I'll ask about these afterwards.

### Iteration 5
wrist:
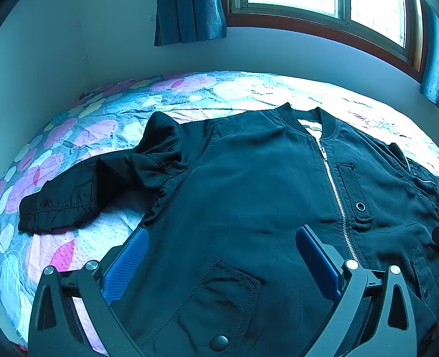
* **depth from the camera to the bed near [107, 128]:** 37 centimeters
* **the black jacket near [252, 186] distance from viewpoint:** 23 centimeters
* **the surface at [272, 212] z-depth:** 20 centimeters

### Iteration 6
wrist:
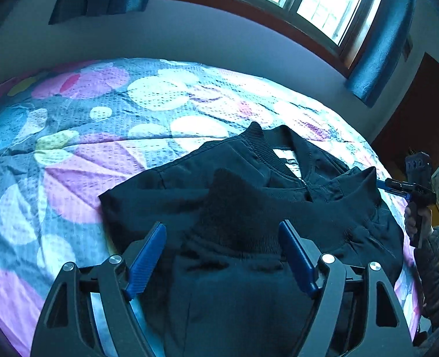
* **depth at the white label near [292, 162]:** 28 centimeters
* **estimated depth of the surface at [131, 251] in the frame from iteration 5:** 9 centimeters
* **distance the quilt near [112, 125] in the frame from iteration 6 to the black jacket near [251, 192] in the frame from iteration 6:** 20 centimeters
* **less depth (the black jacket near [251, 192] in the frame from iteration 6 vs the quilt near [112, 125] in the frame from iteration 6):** the black jacket
